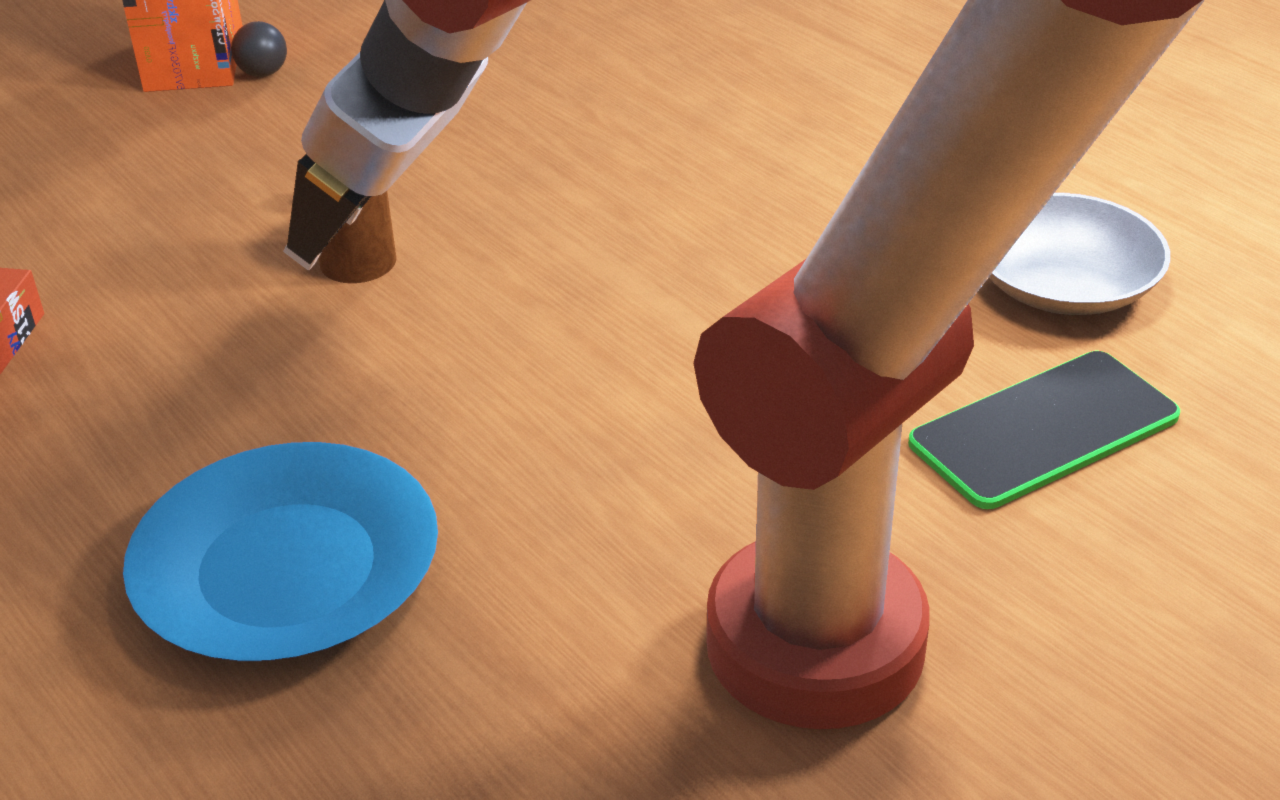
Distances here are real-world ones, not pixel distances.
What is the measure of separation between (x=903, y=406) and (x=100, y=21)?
95.5cm

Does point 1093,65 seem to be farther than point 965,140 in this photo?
No

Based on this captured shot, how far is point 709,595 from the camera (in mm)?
836

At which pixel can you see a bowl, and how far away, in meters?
(1083, 257), 1.103 meters

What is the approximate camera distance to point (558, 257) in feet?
3.686

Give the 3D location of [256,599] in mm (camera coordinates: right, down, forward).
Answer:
(-201, 104, 879)

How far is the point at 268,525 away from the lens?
0.922 m

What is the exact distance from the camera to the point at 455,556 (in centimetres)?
90.6

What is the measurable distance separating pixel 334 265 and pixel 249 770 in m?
0.401

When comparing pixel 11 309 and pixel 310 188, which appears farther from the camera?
pixel 11 309

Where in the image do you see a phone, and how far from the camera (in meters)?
[1042,428], 0.965 meters

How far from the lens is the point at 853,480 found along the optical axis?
735mm

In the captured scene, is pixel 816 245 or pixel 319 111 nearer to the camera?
pixel 816 245

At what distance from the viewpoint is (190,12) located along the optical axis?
4.180ft

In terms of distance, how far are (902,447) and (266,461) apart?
362 millimetres

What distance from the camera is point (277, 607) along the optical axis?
874 millimetres

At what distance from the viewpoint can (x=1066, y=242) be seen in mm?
1112

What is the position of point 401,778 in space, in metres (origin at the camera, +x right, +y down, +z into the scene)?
(-0.112, 0.179, 0.792)

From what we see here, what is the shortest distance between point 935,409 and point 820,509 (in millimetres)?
268
